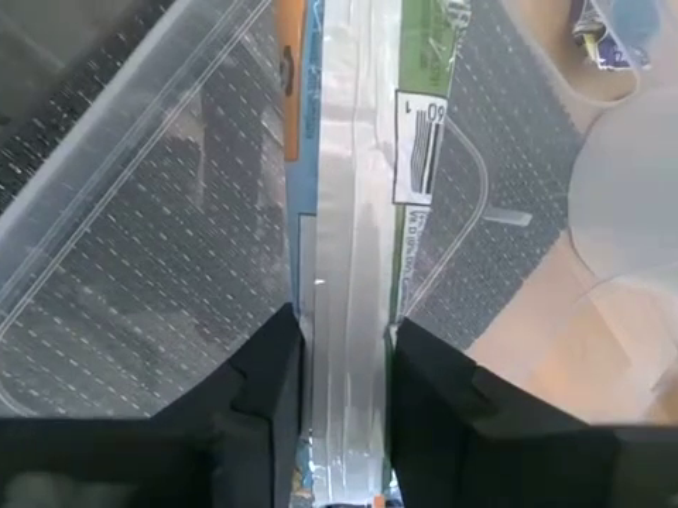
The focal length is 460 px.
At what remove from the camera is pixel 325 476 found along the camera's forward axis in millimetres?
87

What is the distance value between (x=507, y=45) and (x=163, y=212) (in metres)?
0.151

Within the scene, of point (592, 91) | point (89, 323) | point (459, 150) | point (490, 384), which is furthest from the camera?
point (592, 91)

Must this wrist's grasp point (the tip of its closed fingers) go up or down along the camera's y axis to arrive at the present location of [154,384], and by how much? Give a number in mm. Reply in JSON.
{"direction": "down", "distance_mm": 27}

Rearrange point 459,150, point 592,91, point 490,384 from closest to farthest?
point 490,384 → point 459,150 → point 592,91

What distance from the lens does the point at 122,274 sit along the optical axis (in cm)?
14.4

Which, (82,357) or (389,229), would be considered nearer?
(389,229)

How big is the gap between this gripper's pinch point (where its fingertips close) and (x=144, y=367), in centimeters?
8.2

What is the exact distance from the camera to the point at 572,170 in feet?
0.701

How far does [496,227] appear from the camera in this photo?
8.05 inches

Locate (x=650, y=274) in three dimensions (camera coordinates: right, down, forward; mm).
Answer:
(136, 9, 213)

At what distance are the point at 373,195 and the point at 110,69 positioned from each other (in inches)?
4.02

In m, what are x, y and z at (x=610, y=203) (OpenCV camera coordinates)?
(0.117, -0.022, 0.208)

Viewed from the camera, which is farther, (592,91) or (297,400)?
(592,91)

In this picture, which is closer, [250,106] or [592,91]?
[250,106]

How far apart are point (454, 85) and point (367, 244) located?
0.127 metres

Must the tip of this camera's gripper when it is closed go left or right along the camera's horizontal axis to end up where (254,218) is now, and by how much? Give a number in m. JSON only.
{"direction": "left", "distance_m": 0.030}

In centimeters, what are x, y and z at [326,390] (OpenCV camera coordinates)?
(-0.2, 2.5, 8.4)

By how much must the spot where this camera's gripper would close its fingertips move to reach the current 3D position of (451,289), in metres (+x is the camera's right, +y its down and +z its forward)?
(0.047, -0.003, 0.090)

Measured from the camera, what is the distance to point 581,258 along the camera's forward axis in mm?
227

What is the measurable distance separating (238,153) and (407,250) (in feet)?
0.292

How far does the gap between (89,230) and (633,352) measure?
26.8 cm

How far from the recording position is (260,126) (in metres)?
0.154

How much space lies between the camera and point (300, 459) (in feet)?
0.284

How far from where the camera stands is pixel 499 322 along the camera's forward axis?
0.214m

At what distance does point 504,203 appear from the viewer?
0.204 meters
